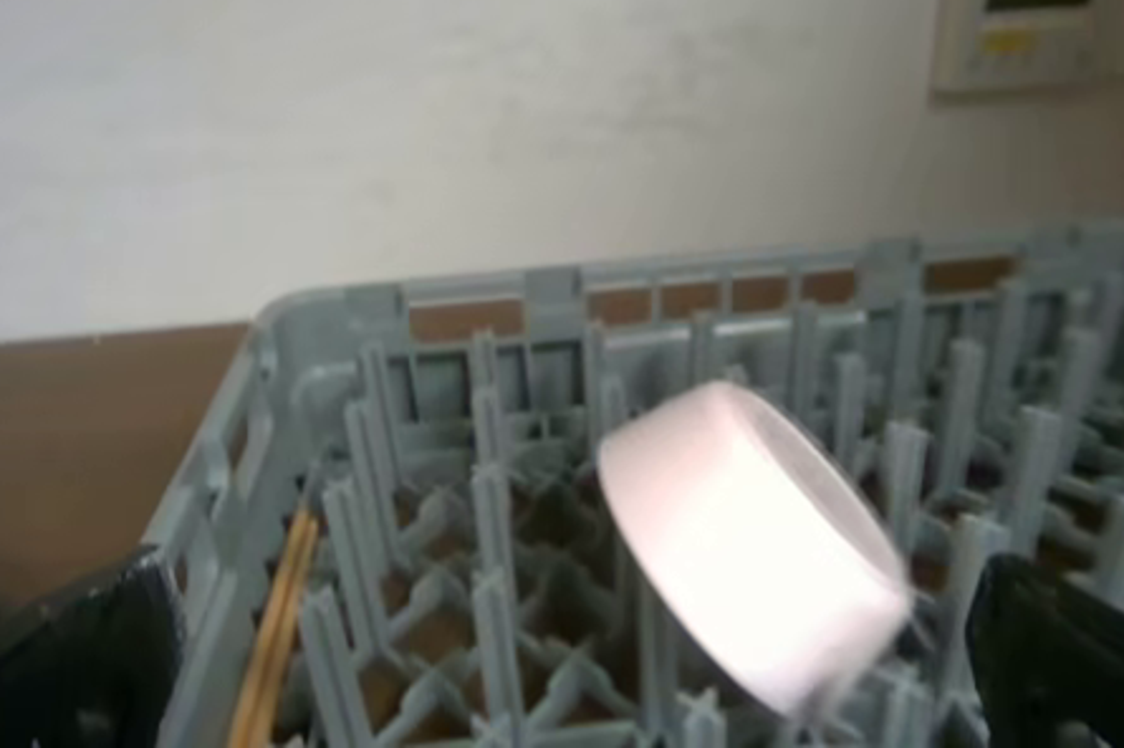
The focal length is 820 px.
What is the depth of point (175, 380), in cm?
56.7
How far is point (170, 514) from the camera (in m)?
0.277
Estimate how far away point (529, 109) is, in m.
0.600
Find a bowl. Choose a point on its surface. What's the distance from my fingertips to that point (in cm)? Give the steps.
Where the fingertips would meet: pixel (561, 592), depth: about 9.5 cm
Bowl: pixel (756, 547), depth: about 24.0 cm
Ahead = object depth - fingertip depth = 24.0 - 9.5 = 14.5 cm
Right of the fingertips: about 5.7 cm
Down from the fingertips: about 4.0 cm
Total distance = sqrt(ahead^2 + right^2 + down^2) = sqrt(14.5^2 + 5.7^2 + 4.0^2) = 16.1 cm
